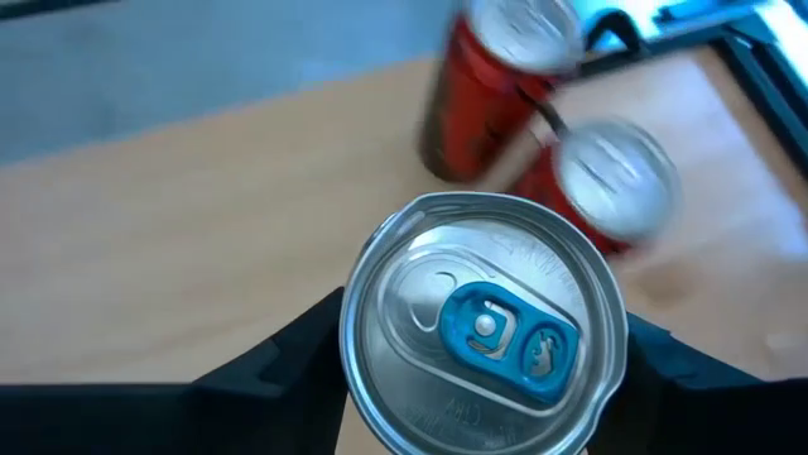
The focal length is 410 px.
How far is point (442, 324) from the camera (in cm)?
7.3
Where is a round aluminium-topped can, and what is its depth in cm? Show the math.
Location: (484, 329)
Edges: (340, 322), (625, 322)
Size in pixels = 625 - 340 = 285 px
True size ~ 5.1 cm
Depth = focal length * true size / size in pixels = 410 * 5.1 / 285 = 7.3 cm
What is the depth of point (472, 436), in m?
0.070
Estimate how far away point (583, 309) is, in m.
0.076
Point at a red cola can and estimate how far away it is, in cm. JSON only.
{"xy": [514, 48], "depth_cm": 18.3}
